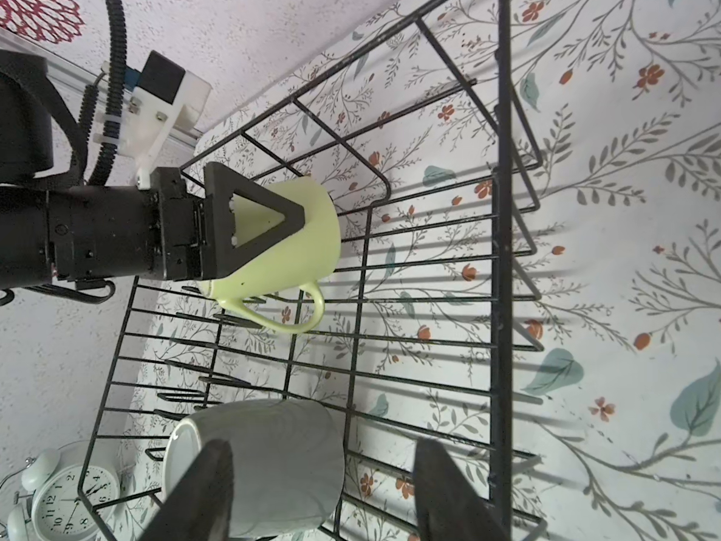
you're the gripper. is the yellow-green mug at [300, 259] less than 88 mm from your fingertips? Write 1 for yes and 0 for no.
0
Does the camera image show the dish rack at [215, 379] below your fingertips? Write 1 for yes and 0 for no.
0
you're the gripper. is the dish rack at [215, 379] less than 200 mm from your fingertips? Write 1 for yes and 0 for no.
0
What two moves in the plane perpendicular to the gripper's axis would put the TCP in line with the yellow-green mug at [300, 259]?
17 mm to the left, 55 mm down
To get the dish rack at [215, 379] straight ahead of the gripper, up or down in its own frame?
down
